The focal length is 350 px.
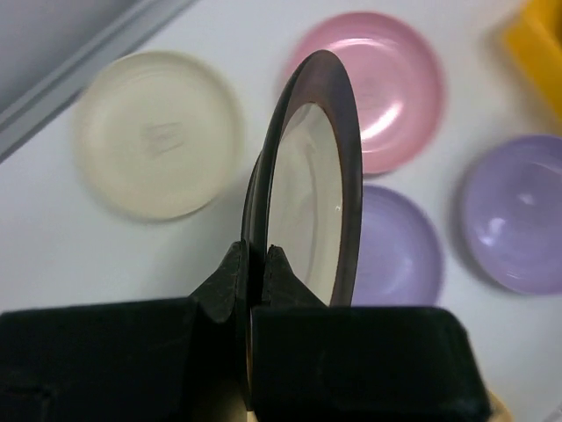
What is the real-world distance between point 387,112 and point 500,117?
0.152 meters

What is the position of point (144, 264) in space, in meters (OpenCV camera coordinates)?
(-0.169, 0.064, 0.415)

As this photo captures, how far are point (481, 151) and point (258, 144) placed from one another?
0.943ft

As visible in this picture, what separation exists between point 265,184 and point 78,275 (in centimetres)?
38.4

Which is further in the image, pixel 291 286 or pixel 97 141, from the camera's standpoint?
pixel 97 141

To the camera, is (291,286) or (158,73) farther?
(158,73)

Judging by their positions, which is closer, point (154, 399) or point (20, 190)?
point (154, 399)

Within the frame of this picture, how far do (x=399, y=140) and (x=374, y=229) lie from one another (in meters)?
0.117

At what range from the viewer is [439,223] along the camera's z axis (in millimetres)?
435

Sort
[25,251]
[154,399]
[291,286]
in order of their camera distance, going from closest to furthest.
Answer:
1. [154,399]
2. [291,286]
3. [25,251]

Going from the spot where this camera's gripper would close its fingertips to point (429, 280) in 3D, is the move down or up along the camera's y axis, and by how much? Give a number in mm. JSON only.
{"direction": "down", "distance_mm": 69}

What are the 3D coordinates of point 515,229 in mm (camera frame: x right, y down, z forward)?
(298, 22, 438)

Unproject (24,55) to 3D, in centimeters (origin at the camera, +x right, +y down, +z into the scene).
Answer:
(-30.6, -18.3, 40.1)

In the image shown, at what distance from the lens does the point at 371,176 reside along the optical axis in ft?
1.421

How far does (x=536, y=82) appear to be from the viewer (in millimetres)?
436

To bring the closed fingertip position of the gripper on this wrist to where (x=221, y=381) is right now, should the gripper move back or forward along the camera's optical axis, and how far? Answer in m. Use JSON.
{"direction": "back", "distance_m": 0.093}

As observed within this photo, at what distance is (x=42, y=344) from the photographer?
0.105 ft

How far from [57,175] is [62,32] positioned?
17.3 cm

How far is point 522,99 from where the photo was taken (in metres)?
0.447

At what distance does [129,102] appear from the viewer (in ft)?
1.369

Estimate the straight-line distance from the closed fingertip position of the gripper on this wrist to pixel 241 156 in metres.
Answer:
0.295

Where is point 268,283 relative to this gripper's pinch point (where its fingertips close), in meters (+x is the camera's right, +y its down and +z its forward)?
(0.002, 0.002, -0.052)

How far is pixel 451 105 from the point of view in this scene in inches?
17.41

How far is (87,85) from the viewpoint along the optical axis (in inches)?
15.97

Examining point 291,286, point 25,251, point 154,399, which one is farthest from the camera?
point 25,251

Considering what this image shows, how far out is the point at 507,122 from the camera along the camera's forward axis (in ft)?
1.459

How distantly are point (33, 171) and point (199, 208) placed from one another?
205 mm
